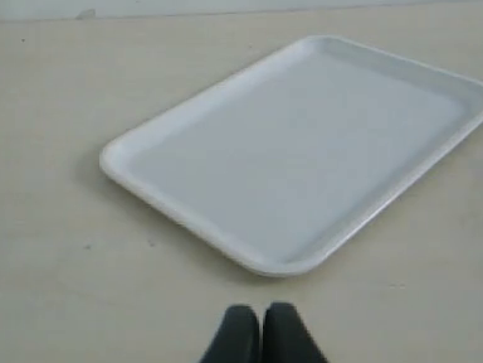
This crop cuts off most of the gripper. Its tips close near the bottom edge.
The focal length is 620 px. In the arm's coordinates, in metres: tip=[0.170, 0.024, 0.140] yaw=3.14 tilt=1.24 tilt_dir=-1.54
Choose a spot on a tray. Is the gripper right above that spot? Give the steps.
Tray: pixel (282, 158)
Going straight down, the gripper lands: below the image
Gap right in the image ≈ 0.001 m
Gap up in the image ≈ 0.276 m
Image right, in the arm's axes = (cos(yaw), sin(yaw)) = (cos(3.14), sin(3.14)) = (-1.000, 0.002)
Image up, in the arm's axes = (-sin(yaw), cos(yaw)) = (-0.002, -1.000)
Move = gap right * image right + gap up * image up = 0.001 * (-1.000, 0.002) + 0.276 * (-0.002, -1.000) = (-0.002, -0.276) m
New position = tip + move = (0.170, 0.024) + (-0.002, -0.276) = (0.168, -0.252) m
Length of the move = sqrt((-0.002)^2 + (-0.276)^2) = 0.276 m
Lined up (within 0.02 m)? 0.276 >= 0.02, so no
